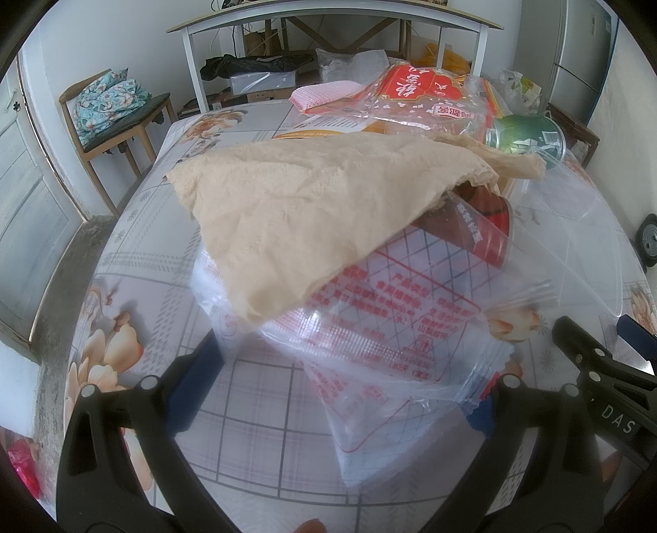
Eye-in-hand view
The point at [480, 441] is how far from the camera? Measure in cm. 8cm
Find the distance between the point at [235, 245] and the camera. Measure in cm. 8cm
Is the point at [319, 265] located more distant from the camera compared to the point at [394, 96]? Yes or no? No
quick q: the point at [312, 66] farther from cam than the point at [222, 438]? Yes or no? Yes
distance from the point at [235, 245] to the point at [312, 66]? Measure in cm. 129cm
